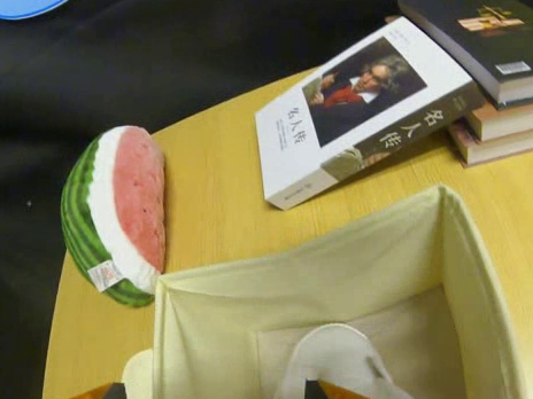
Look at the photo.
Which side border of the image, right or left, has more space between it and the cream fabric storage box at column 471, row 276? left
To get the watermelon-slice cushion at column 115, row 213 more centred, should the arm rotate the camera a bit left? yes
